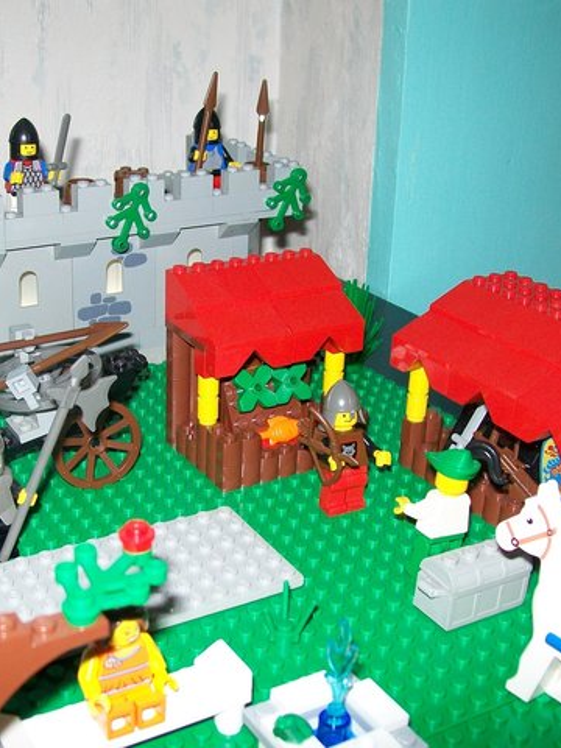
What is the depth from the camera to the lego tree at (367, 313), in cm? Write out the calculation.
Opposite edges: (355, 279), (367, 364)
Real size across the line of sight: about 3.9 cm
Apparent size = sqrt((367 - 355)^2 + (364 - 279)^2) = 86 px
Focal length: about 1040 px
Depth = focal length * real size / apparent size = 1040 * 3.9 / 86 = 47.2 cm
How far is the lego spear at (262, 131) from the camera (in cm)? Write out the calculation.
Opposite edges: (264, 79), (260, 181)
Real size across the line of sight: about 4.7 cm
Apparent size = sqrt((264 - 260)^2 + (181 - 79)^2) = 102 px
Depth = focal length * real size / apparent size = 1040 * 4.7 / 102 = 47.9 cm
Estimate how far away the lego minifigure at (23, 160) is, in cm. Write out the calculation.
Opposite edges: (19, 118), (37, 187)
Real size across the line of sight: about 2.9 cm
Apparent size = sqrt((37 - 19)^2 + (187 - 118)^2) = 71 px
Depth = focal length * real size / apparent size = 1040 * 2.9 / 71 = 42.5 cm
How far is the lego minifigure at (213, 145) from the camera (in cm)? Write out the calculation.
Opposite edges: (215, 110), (215, 175)
Real size across the line of sight: about 2.9 cm
Apparent size = 175 - 110 = 65 px
Depth = focal length * real size / apparent size = 1040 * 2.9 / 65 = 46.4 cm
